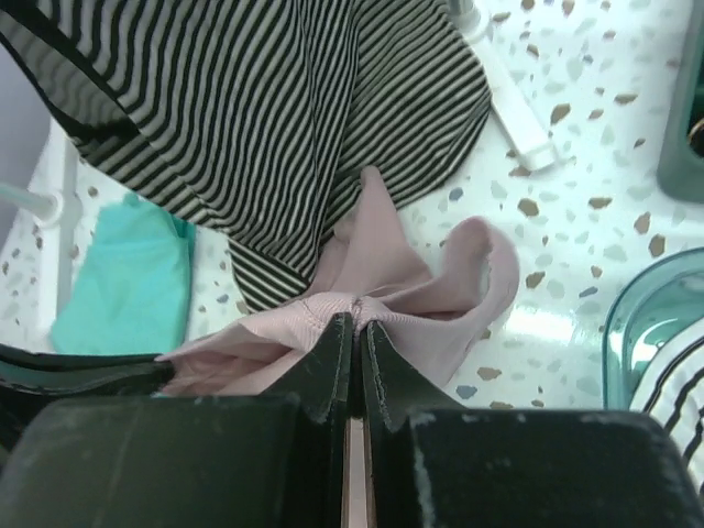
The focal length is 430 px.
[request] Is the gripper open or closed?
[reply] The gripper is closed, with its fingertips pinched together.
[request] Say the depth of the table at x=572, y=165.
[reply] About 412 millimeters.
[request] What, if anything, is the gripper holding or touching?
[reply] A piece of pink fabric
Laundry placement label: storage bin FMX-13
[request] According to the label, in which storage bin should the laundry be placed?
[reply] The laundry should be placed in storage bin FMX-13.
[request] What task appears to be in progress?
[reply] The robot appears to be handling pieces of cloth, possibly to hang or sort them.
